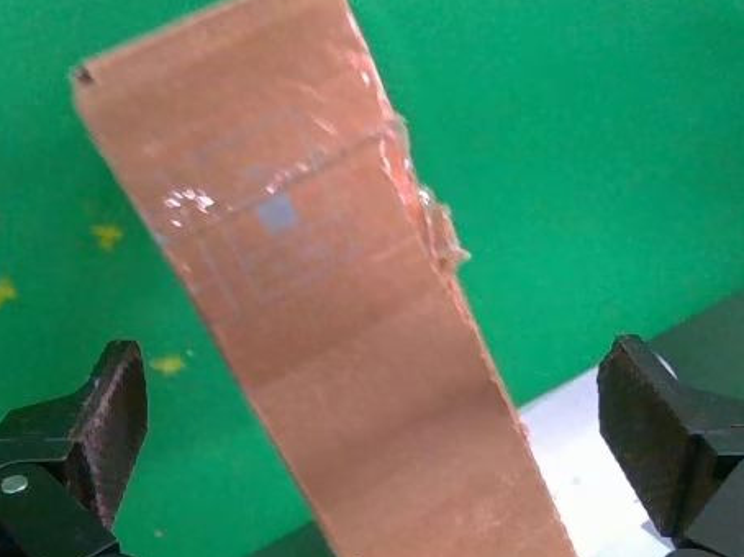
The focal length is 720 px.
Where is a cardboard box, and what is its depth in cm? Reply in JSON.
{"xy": [235, 108], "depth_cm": 12.7}
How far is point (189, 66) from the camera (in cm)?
12.3
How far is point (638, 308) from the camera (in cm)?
43.9
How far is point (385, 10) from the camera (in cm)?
34.3
